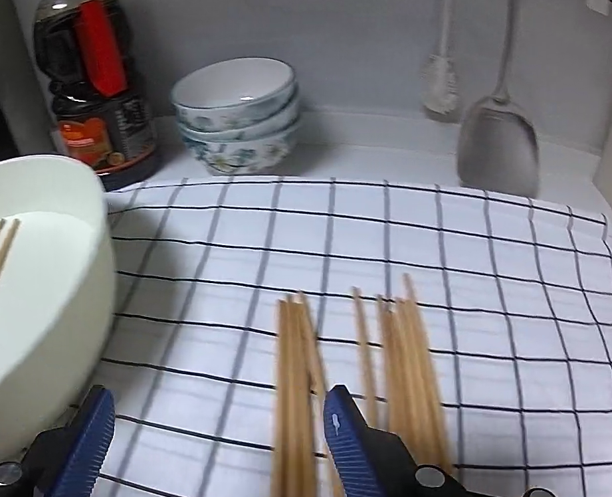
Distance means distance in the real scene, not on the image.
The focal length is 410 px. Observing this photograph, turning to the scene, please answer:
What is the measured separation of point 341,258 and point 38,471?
0.27 meters

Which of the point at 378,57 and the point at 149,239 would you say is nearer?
the point at 149,239

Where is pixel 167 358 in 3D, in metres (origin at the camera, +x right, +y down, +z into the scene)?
(-0.087, 0.070, 0.242)

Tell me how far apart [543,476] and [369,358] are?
140mm

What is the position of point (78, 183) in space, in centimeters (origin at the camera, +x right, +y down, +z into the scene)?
(-17.5, -5.6, 28.3)

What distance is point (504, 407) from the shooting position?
8.84 inches

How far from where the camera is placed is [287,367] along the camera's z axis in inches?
9.47

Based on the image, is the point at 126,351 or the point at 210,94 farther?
the point at 210,94

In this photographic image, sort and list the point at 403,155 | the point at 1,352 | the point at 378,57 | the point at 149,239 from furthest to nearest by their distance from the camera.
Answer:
the point at 403,155 > the point at 378,57 > the point at 149,239 > the point at 1,352

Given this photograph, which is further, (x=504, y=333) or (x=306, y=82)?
(x=306, y=82)

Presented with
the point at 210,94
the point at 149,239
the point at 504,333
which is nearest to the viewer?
the point at 504,333

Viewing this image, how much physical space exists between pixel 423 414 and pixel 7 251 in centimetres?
34.5

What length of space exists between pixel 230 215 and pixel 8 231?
0.679 ft

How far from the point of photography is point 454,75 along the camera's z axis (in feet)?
1.28

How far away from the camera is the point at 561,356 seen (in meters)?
0.25

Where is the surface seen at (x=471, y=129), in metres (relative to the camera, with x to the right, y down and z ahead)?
(0.160, -0.114, 0.355)

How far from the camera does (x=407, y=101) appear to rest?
430 mm

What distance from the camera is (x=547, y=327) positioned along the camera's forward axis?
0.27m

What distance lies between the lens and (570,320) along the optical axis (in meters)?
0.28

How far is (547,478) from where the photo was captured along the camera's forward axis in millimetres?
188

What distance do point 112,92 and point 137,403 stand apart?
281 mm

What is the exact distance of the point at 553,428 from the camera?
0.21m

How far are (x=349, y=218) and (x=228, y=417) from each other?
188 millimetres
